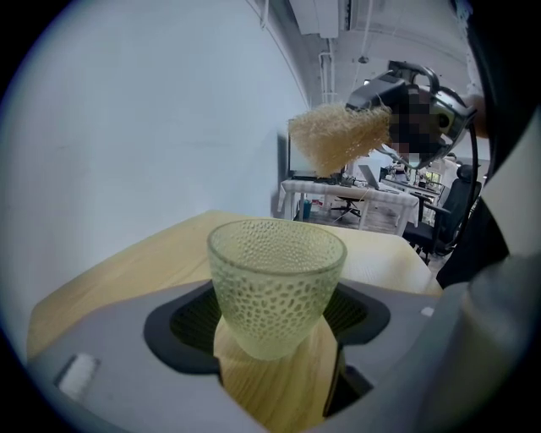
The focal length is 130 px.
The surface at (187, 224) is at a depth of 34.4 cm.
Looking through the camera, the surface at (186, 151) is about 33.3 cm away.
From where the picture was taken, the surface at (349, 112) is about 8.3 cm away.
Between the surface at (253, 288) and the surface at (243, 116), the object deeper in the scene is the surface at (243, 116).
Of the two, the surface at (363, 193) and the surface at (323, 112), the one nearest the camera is the surface at (323, 112).
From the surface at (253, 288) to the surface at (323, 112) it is 14.4 cm.
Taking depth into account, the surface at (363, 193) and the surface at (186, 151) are 93.1 cm apart.
